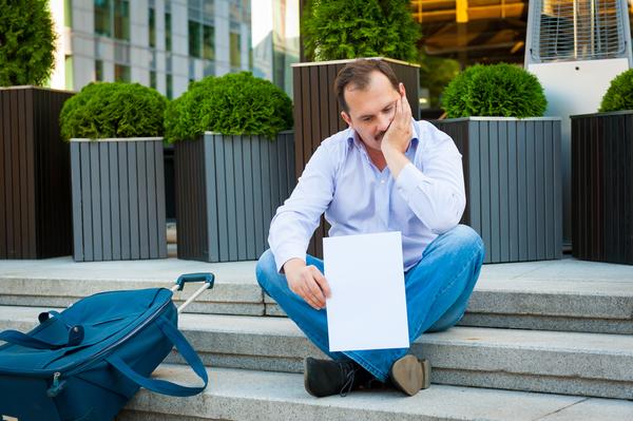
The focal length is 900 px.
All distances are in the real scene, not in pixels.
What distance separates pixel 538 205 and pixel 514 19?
603cm

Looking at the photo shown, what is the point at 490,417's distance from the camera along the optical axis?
2.66 m

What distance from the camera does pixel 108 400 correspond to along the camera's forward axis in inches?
118

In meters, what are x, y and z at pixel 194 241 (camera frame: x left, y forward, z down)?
(0.72, 5.32, 0.18)

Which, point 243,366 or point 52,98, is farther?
point 52,98

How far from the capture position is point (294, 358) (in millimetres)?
3393

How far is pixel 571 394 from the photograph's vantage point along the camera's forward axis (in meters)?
2.95

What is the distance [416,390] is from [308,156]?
2177 millimetres

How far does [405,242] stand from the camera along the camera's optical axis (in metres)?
3.09

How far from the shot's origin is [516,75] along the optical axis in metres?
4.73

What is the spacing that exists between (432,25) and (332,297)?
8.06 m

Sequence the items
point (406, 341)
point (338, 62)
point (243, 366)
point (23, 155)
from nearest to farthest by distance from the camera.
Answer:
point (406, 341) < point (243, 366) < point (338, 62) < point (23, 155)

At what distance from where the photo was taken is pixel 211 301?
4055mm

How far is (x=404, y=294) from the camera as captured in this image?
2750 millimetres

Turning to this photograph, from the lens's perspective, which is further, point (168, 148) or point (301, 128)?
point (168, 148)

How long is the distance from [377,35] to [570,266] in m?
1.55

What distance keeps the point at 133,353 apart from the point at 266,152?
241cm

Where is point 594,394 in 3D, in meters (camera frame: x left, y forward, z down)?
(-0.90, 2.91, 0.60)

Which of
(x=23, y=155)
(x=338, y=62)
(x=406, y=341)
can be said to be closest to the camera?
(x=406, y=341)

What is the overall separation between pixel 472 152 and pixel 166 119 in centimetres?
194

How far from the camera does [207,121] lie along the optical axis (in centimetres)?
514

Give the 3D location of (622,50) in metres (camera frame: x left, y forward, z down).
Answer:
(-1.75, 5.13, -0.91)

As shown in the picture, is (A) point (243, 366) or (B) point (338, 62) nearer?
(A) point (243, 366)
